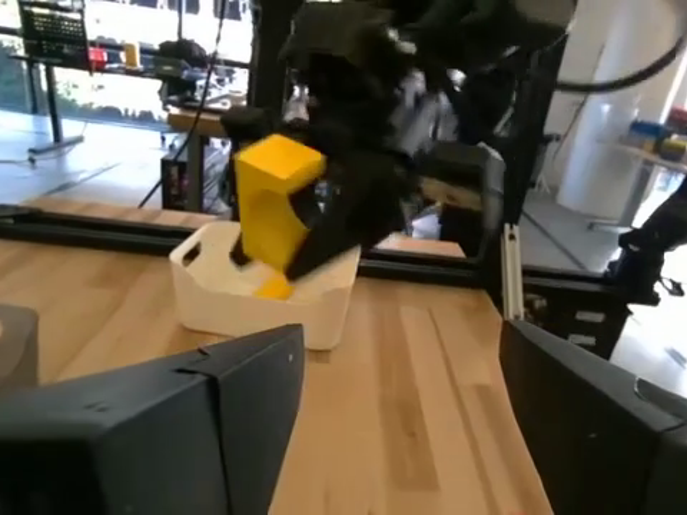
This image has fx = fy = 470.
If I want the fingers aimed exactly at the yellow block at pixel x=279, y=165, how do I shift them without going forward (centimetres)? Reply in plain English.
Aiming the tool tip at the yellow block at pixel x=279, y=165 without moving forward requires 5.2 centimeters left and 2.0 centimeters up.
How much reach is still needed along the approach axis to get level with the yellow block at pixel x=279, y=165 (centimetres)? Reply in plain English.
Ignoring sideways offset, the yellow block at pixel x=279, y=165 is ahead of the fingertips along the gripper's pointing direction by 14.7 centimeters.
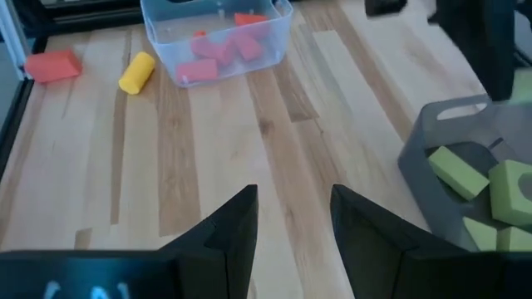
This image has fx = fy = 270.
If I want the fingers aimed exactly at the yellow cylinder, how do I shift them without going forward (centimetres)? Reply in plain English.
Aiming the tool tip at the yellow cylinder without moving forward requires 20.2 centimeters left and 2.4 centimeters up.
How much reach is still needed along the approach axis to get level with the yellow cylinder (centimetres)? Reply in plain English.
Ignoring sideways offset, the yellow cylinder is ahead of the fingertips along the gripper's pointing direction by 30.6 centimeters.
